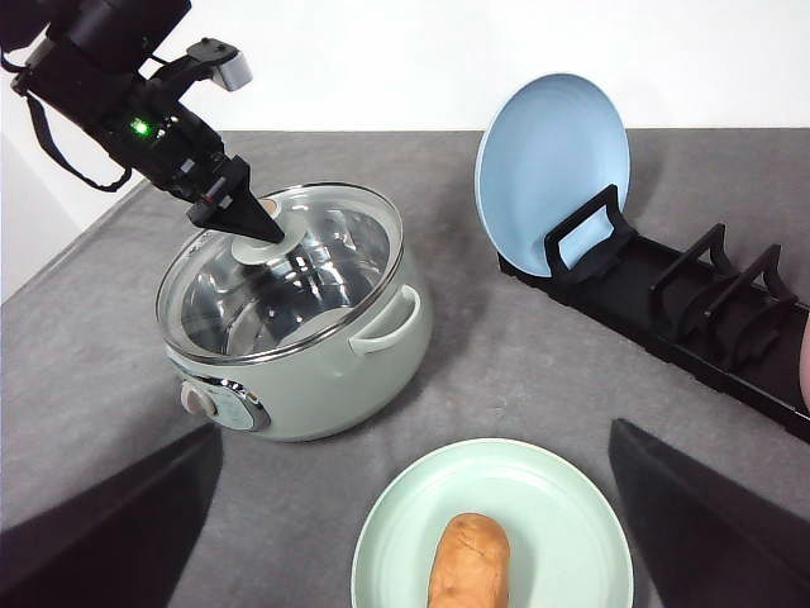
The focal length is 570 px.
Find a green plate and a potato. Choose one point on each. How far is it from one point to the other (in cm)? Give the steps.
Green plate: pixel (532, 487), depth ≈ 45.9 cm
Potato: pixel (468, 560), depth ≈ 38.6 cm
Difference across the image ≈ 6.3 cm
Depth difference = 45.9 - 38.6 = 7.3 cm
Distance = √(difference across the image² + depth difference²) = √(6.3² + 7.3²) = 9.6 cm
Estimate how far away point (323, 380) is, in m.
0.470
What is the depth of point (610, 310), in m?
0.550
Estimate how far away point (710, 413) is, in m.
0.477
